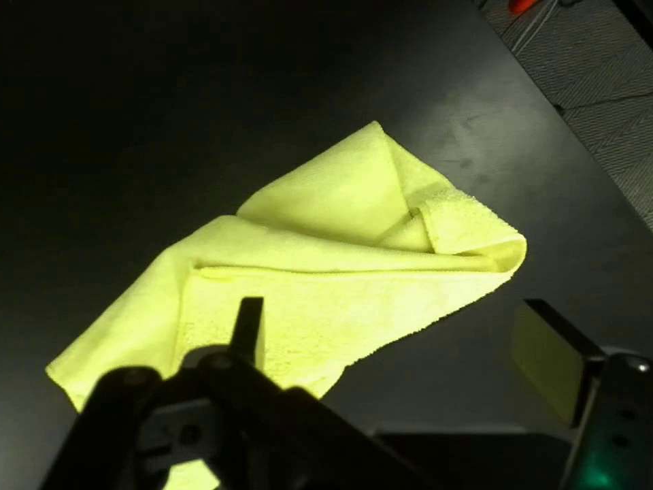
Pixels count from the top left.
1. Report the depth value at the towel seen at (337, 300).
The depth is 33.4 cm.
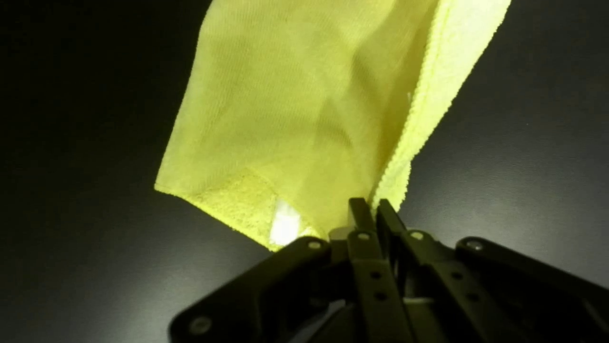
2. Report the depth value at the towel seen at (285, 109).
The depth is 21.8 cm.
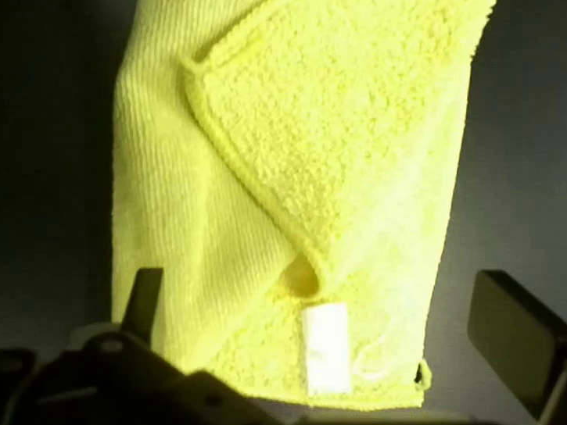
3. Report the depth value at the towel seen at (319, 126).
The depth is 21.4 cm.
